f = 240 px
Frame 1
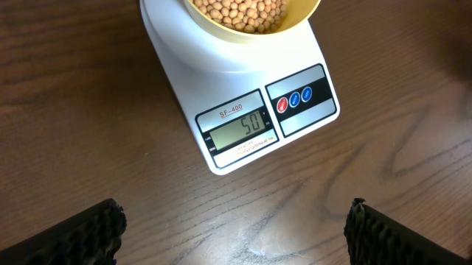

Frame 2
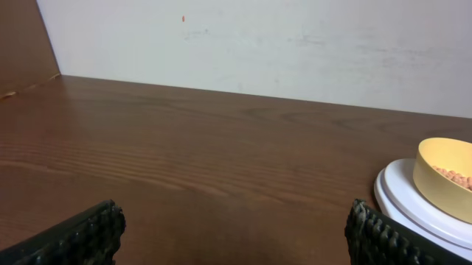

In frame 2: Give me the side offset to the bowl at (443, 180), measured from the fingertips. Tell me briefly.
Roughly 21.7 cm right for the bowl at (443, 180).
